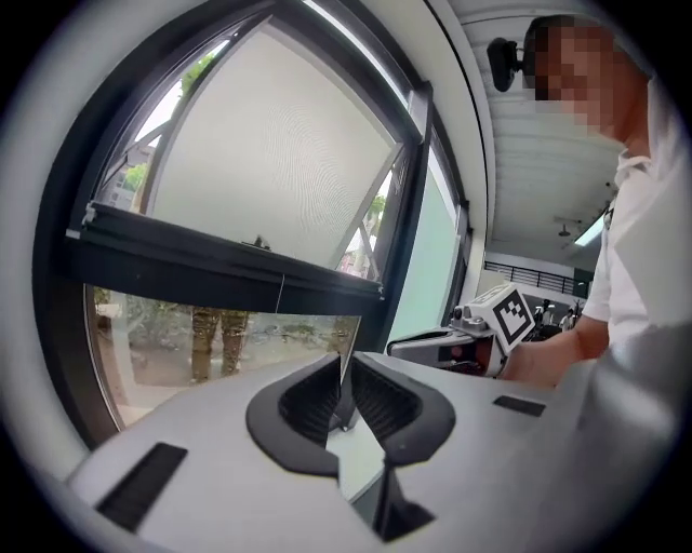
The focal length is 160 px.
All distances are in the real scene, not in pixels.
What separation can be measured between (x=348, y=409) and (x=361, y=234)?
2.806 feet

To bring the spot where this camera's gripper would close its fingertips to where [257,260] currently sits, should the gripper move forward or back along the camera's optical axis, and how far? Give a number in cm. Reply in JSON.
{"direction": "forward", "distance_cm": 18.4}

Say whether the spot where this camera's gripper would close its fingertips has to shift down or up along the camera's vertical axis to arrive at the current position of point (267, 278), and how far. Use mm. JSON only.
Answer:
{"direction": "up", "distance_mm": 45}

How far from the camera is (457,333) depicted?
0.610 feet

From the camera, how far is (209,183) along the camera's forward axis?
1.286ft

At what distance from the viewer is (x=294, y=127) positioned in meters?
0.450

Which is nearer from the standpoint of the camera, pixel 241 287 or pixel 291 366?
pixel 291 366

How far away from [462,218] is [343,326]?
2.279 meters

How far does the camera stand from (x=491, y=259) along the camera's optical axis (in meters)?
3.383

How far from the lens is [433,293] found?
4.961 ft

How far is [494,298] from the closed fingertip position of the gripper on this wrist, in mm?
181

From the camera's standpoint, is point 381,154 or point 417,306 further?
point 417,306

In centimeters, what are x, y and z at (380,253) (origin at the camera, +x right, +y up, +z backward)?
(15.6, 9.2, -70.0)

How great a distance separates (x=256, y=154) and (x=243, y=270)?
1.431 feet

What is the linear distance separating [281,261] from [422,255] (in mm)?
1067

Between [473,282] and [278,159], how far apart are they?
10.676ft

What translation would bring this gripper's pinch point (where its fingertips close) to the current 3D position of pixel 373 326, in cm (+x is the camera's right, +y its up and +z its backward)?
(11.5, -16.9, -55.4)

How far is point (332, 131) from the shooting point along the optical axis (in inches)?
20.63

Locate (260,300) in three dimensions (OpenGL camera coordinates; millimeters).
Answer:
(-176, -56, -316)

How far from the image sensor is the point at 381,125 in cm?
60.3

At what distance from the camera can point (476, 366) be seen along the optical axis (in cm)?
14.7

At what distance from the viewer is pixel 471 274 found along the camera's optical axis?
249.4 cm

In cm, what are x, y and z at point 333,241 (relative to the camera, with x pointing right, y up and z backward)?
(-5.3, 16.1, -78.7)

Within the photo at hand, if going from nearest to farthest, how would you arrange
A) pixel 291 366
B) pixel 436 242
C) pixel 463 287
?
pixel 291 366, pixel 436 242, pixel 463 287

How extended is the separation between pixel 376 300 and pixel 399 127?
0.786m

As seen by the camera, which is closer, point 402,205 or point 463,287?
point 402,205

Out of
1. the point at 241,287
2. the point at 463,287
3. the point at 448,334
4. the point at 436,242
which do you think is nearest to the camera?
the point at 448,334
